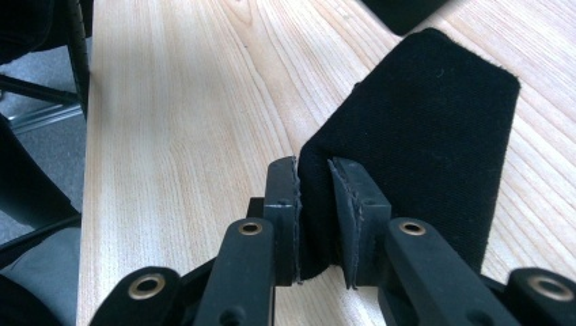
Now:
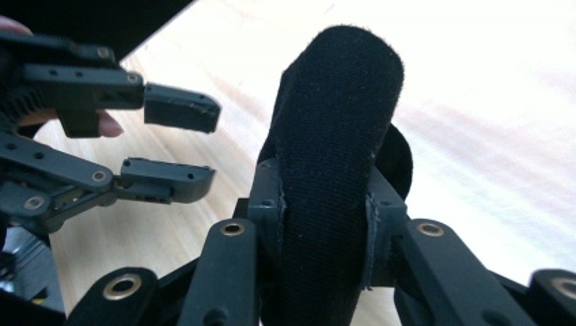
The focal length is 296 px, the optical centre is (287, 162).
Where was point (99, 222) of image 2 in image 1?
[150, 89]
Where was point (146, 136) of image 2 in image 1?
[226, 29]
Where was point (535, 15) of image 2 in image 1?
out of view
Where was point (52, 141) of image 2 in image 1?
[121, 1]
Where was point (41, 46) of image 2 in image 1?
moved
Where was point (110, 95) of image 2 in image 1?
moved
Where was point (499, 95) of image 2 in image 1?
out of view
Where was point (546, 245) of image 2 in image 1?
out of view
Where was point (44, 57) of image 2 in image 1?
out of view
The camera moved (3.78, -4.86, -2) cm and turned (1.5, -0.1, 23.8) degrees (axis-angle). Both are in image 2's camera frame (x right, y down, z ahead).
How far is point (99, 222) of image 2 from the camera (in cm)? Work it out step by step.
In image 1: (150, 89)
Lens distortion: small
With the camera's turn undone = (150, 89) rotated by (-1.5, 0.1, -23.8) degrees = (135, 158)
Parallax in y = 158 - 222 = -64 px
Pixels from centre = 158 - 162 = -4 px
Depth = (focal length * move down - pixels from centre * move ahead) / parallax = (296 * (-4.86) - (-4) * (-2)) / (-64) = (-1438.56 - 8) / (-64) = -1446.56 / (-64) = 22.6 cm
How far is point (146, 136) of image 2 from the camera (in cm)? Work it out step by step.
In image 1: (226, 29)
Lens distortion: small
With the camera's turn undone = (226, 29) rotated by (-1.5, 0.1, -23.8) degrees = (181, 73)
Parallax in y = 73 - 136 = -63 px
Pixels from centre = 73 - 162 = -89 px
Depth = (focal length * move down - pixels from centre * move ahead) / parallax = (296 * (-4.86) - (-89) * (-2)) / (-63) = (-1438.56 - 178) / (-63) = -1616.56 / (-63) = 25.7 cm
